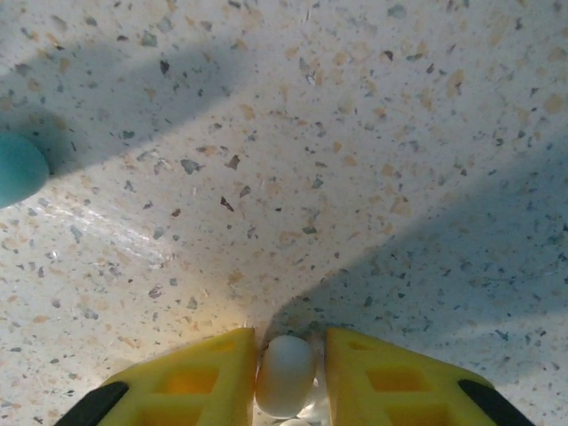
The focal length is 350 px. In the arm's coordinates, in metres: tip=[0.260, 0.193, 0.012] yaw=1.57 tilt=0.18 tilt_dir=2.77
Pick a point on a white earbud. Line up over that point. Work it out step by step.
White earbud: at (285, 373)
Where the gripper would land: (290, 345)
Error right in the image ≈ -0.002 m
Error up in the image ≈ 0.000 m
Image right, in the arm's axes = (cos(yaw), sin(yaw)) = (cos(1.57), sin(1.57)) = (0.001, 1.000)
Image up, in the arm's axes = (-sin(yaw), cos(yaw)) = (-1.000, 0.001)
Move = error right · image right + error up · image up = -0.002 · (0.001, 1.000) + 0.000 · (-1.000, 0.001) = (0.000, -0.002) m
Target = tip + move = (0.260, 0.193) + (0.000, -0.002) = (0.260, 0.191) m
Distance to move = √(0.000² + (-0.002)²) = 0.002 m
Lined up before the move (within 0.02 m)? 0.002 < 0.02, so yes
